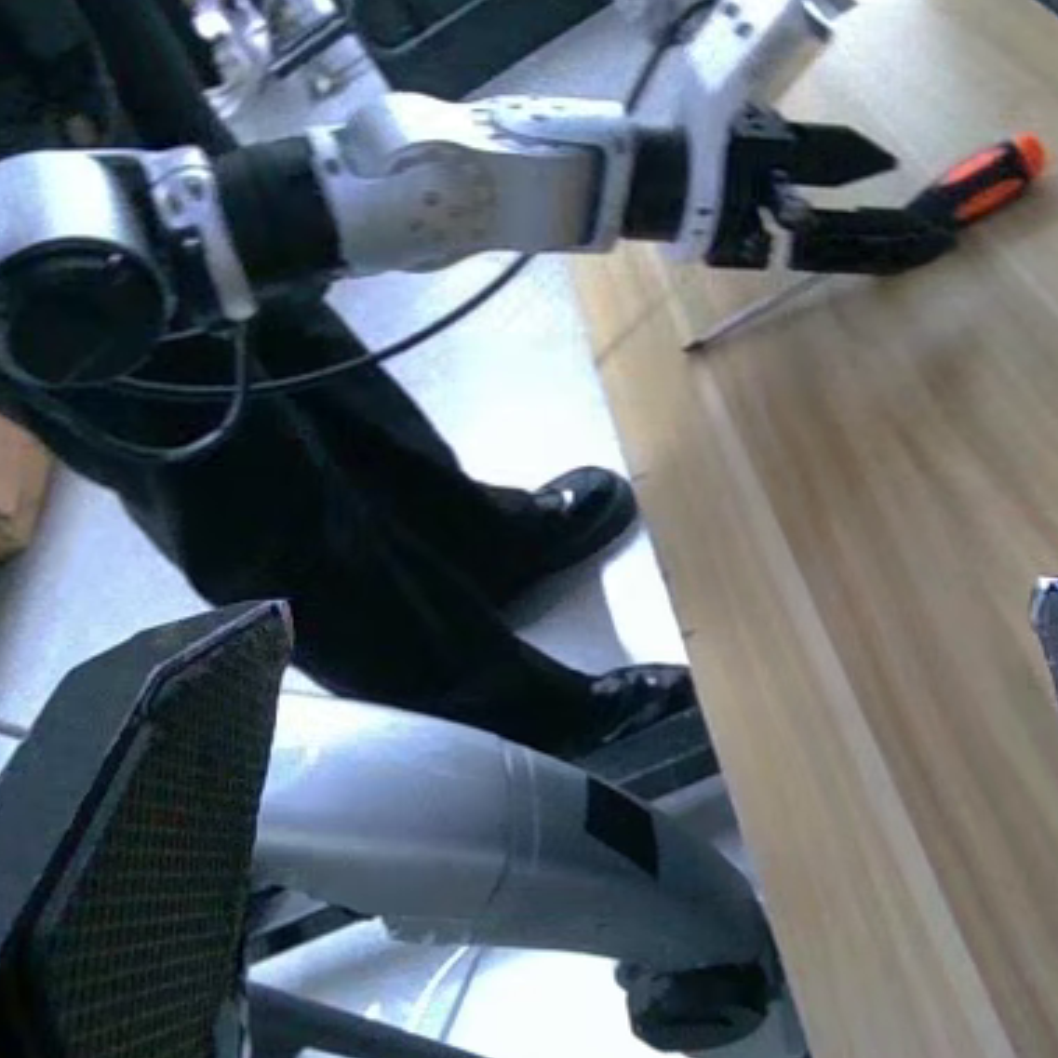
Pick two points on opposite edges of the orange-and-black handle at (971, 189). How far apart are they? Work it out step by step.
Real size: about 6.0 cm
Edges: (925, 217), (1043, 147)
Size in the image = sqrt((1043 - 925)^2 + (217 - 147)^2) = 137 px
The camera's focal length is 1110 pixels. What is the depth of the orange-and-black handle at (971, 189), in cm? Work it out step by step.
Depth = focal length * real size / size in the image = 1110 * 6.0 / 137 = 48.6 cm
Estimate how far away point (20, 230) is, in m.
0.382
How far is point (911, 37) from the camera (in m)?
0.625
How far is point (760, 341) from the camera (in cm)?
53.0
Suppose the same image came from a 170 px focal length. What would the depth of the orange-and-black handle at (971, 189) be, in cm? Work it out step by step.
Depth = focal length * real size / size in the image = 170 * 6.0 / 137 = 7.4 cm
